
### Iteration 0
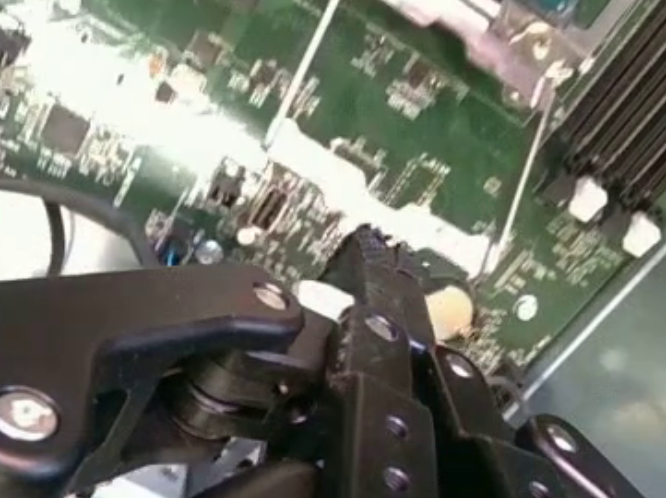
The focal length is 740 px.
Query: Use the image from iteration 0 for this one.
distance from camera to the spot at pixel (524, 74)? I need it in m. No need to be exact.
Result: 0.19

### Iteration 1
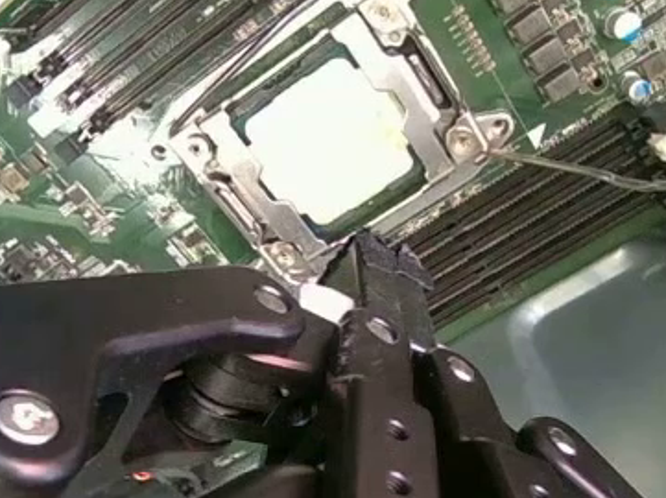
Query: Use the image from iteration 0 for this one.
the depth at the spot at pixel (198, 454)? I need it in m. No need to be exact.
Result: 0.10

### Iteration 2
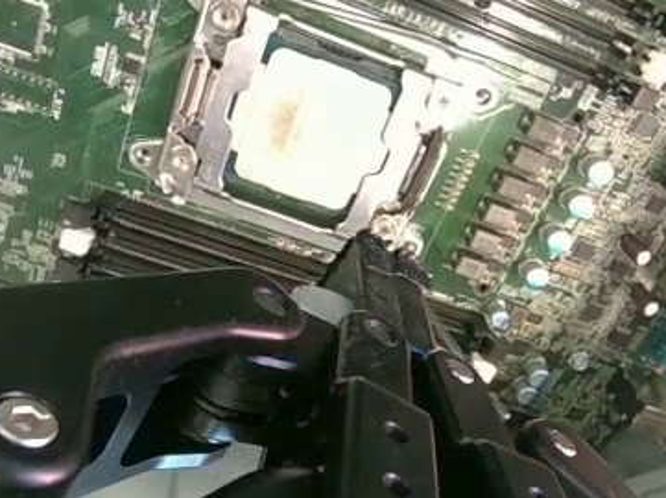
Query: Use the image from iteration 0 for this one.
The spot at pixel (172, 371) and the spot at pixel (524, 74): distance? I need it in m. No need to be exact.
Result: 0.13

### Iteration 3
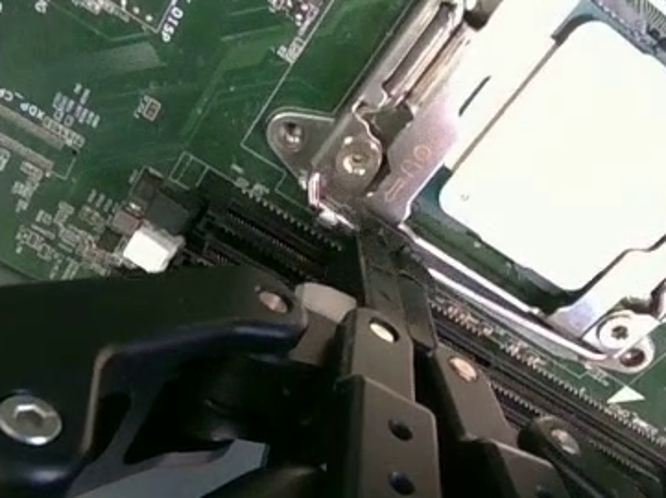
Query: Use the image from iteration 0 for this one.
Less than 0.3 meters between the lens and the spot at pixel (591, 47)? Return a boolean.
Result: True
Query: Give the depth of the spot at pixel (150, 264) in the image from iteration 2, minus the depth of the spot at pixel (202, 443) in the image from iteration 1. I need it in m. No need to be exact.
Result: 0.15
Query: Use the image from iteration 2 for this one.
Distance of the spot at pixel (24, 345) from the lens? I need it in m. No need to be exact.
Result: 0.08
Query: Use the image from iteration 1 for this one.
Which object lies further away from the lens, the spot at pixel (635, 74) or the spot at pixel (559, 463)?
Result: spot at pixel (635, 74)
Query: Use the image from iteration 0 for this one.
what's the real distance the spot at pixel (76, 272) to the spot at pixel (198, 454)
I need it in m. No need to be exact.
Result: 0.15
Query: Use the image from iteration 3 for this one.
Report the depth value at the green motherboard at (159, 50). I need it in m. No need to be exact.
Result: 0.14
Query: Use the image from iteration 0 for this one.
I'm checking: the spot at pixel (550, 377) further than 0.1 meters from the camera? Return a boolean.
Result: True
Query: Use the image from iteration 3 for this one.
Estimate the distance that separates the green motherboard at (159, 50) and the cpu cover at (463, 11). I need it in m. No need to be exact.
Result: 0.06
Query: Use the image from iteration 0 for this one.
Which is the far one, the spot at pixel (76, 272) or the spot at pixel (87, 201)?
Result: spot at pixel (76, 272)
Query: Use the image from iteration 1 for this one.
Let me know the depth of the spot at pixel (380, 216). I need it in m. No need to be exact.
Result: 0.25
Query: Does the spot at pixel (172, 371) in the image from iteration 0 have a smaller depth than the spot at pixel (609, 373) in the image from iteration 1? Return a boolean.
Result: True
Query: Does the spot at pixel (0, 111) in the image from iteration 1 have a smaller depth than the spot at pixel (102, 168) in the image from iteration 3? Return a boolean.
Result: False
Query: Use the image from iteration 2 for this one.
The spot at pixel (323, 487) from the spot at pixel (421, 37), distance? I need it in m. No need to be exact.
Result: 0.17
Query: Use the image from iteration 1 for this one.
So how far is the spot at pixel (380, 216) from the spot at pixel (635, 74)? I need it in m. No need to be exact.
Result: 0.09
